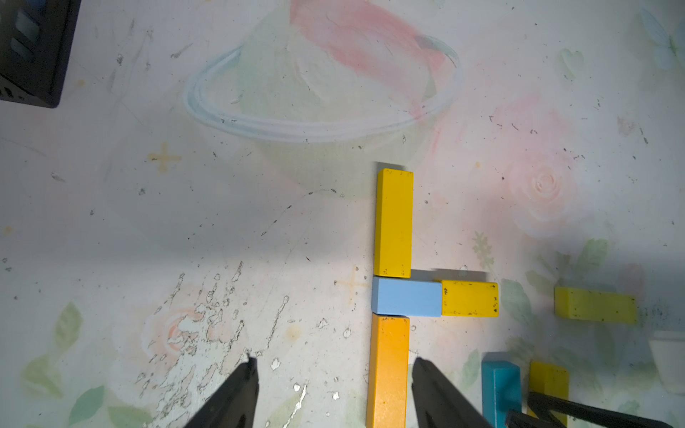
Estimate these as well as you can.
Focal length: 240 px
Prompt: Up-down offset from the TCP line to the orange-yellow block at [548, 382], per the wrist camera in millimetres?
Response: down by 134

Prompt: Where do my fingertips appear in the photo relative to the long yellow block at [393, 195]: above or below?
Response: below

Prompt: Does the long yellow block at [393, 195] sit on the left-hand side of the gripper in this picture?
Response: no

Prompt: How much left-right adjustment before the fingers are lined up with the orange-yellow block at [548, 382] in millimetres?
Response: right by 200

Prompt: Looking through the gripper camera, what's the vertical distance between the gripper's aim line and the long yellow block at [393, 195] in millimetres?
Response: up by 15

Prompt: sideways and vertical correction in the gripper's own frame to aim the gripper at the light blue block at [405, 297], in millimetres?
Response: right by 59, down by 55

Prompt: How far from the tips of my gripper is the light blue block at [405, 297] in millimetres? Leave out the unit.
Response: 125

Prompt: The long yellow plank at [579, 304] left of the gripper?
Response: no

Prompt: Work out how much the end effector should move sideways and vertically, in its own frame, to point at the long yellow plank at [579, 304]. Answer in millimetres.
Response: right by 245, down by 85

